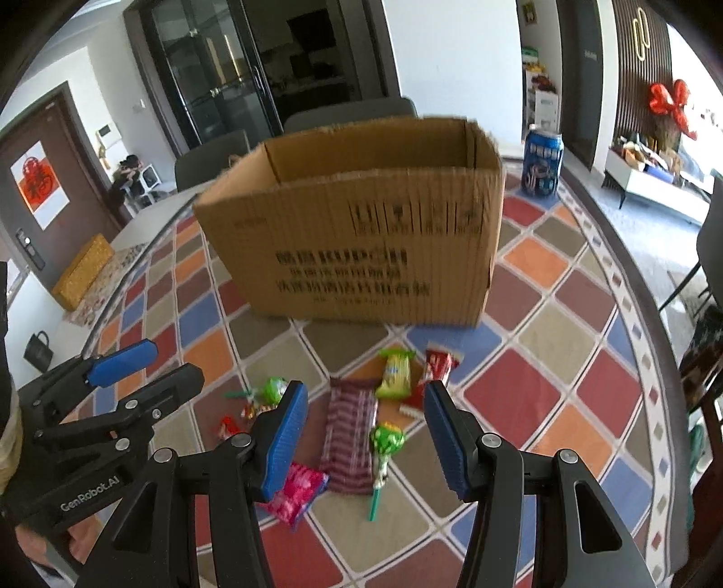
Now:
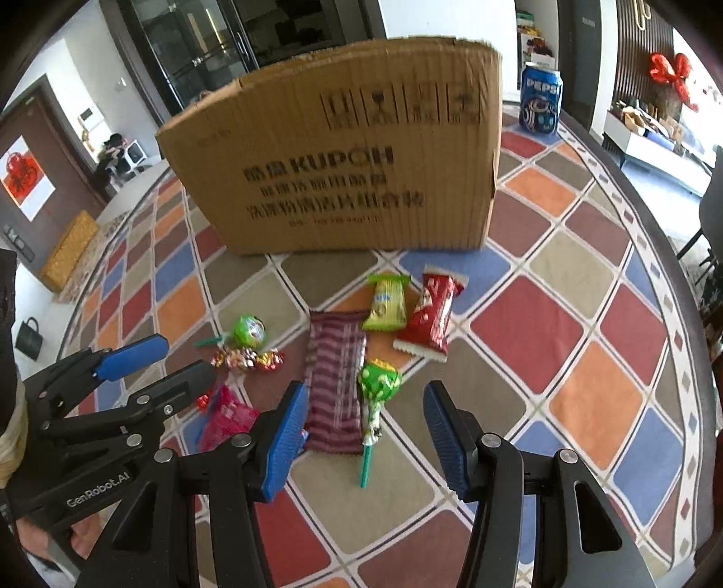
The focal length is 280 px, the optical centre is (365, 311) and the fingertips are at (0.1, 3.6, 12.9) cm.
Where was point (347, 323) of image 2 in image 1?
[362, 389]
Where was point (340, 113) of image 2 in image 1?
[365, 220]
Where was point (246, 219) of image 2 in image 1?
[273, 288]
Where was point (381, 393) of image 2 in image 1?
[389, 449]
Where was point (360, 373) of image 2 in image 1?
[373, 432]
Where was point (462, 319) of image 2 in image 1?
[457, 388]
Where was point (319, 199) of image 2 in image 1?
[342, 284]
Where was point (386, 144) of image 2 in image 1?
[402, 247]
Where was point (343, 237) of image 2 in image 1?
[359, 312]
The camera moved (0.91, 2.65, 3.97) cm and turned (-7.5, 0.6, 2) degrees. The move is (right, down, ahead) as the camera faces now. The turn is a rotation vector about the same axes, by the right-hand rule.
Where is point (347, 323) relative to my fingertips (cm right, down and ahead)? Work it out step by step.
Match in image 1: (362, 389)
Lens distortion: too large to triangulate
Depth: about 18.9 cm
Right of the camera = (x - centre x) * depth / focal length = (347 - 365) * 18.9 / 280 = -1.2 cm
Down from the camera = (y - centre y) * depth / focal length = (323 - 311) * 18.9 / 280 = 0.8 cm
Offset = (right, down, depth) - fingertips = (-1.2, 0.8, 18.9) - (0.1, 3.6, 12.9) = (-1.3, -2.8, 6.0) cm
Between the fingers? no
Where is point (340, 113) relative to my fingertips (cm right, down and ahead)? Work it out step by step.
Match in image 1: (365, 220)
Lens distortion: too large to triangulate
Depth: about 11.9 cm
Right of the camera: about -1.3 cm
Down from the camera: about -10.4 cm
Offset = (right, down, depth) - fingertips = (-1.3, -10.4, 11.9) - (0.1, 3.6, 12.9) = (-1.4, -14.0, -1.0) cm
Between the fingers? no
